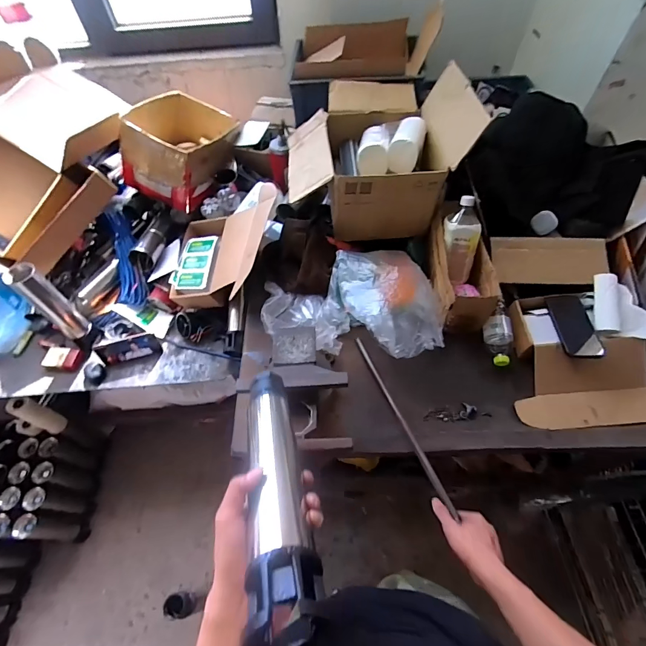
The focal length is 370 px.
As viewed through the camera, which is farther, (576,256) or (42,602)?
(42,602)

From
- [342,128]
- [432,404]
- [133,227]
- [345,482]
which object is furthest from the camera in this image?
[345,482]

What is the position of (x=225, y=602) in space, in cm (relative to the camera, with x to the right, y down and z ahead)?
(-9.0, 25.8, 33.7)

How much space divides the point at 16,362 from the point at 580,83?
1.909 metres

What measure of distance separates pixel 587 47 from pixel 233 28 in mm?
1195

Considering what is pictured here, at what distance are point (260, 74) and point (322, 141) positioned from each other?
2.527 feet

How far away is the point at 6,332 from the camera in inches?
41.62

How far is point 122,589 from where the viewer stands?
4.125 ft

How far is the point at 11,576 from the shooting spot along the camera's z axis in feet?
3.995

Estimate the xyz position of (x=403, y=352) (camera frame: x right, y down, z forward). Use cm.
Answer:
(18.8, 7.0, 85.9)

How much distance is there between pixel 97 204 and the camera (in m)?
1.053

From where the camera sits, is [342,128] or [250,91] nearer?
[342,128]

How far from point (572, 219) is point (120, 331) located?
1251 millimetres

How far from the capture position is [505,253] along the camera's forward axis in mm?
933

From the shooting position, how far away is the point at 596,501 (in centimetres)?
105.0

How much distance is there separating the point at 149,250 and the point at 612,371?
123.9 cm

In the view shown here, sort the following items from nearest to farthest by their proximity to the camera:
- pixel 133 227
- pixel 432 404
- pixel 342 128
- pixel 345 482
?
pixel 432 404 → pixel 342 128 → pixel 133 227 → pixel 345 482

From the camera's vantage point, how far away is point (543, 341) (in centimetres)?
84.8

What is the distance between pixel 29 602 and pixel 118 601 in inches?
11.80

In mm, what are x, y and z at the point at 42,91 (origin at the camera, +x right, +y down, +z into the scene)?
(-877, -724, 1142)

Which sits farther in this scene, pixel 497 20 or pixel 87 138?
pixel 497 20

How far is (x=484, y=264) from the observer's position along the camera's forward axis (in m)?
0.876

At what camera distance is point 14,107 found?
1101 millimetres
